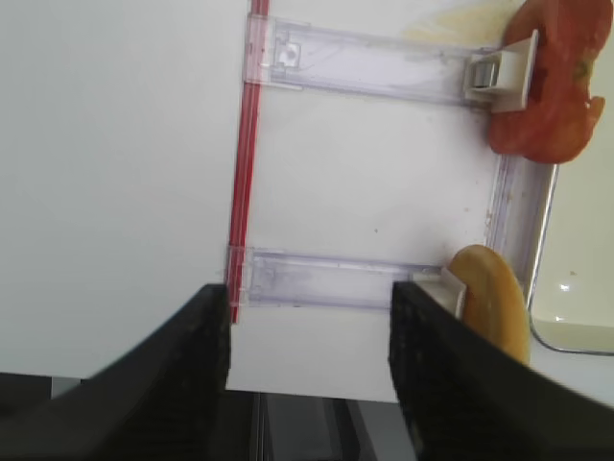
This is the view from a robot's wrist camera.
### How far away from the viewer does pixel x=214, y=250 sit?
Approx. 30.0 centimetres

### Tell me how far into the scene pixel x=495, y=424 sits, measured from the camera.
Approx. 6.1 centimetres

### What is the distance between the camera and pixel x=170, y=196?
Approx. 29.2 centimetres

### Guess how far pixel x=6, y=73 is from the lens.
Approx. 27.4 centimetres

